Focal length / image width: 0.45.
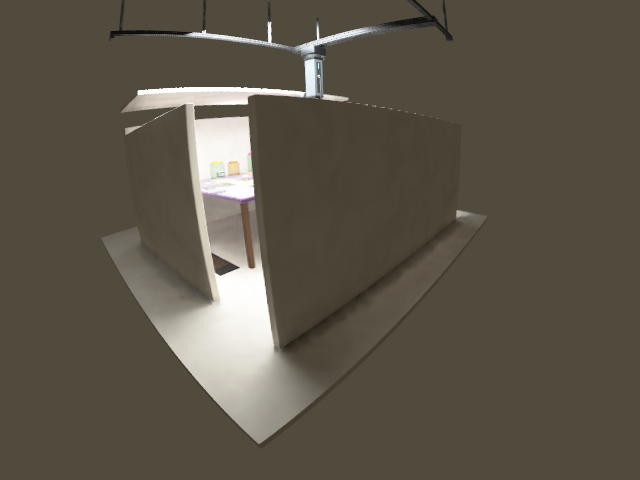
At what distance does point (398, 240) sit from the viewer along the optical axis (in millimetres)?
2749

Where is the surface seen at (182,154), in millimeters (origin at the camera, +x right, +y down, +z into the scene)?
(-1037, -645, 1965)

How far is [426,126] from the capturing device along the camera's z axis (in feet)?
9.163

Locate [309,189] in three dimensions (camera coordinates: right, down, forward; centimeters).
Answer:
(-6.1, -29.4, 167.7)

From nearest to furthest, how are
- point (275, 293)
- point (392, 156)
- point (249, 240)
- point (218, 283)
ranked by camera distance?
point (275, 293), point (392, 156), point (218, 283), point (249, 240)

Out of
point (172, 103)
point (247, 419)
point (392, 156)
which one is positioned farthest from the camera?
point (172, 103)

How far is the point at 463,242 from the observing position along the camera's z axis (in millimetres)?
3364

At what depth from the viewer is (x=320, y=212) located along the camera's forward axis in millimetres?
1794

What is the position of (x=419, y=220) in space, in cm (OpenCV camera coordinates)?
(109.6, -21.5, 307.6)

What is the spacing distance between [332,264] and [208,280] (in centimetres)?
103.8

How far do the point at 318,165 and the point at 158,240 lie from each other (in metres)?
2.358

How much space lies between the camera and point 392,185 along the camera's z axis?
7.989 ft

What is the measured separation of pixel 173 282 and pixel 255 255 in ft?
3.215

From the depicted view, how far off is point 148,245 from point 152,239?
36.6cm

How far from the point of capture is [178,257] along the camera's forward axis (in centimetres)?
264.9

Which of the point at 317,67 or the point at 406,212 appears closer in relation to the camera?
the point at 406,212

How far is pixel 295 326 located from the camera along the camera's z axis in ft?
6.041

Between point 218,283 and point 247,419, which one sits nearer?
point 247,419

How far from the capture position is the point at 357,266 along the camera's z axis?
226.3cm

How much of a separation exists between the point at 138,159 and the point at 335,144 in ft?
8.393

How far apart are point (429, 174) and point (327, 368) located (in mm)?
2408

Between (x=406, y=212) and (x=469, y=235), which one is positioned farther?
(x=469, y=235)

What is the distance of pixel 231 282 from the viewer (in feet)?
8.680
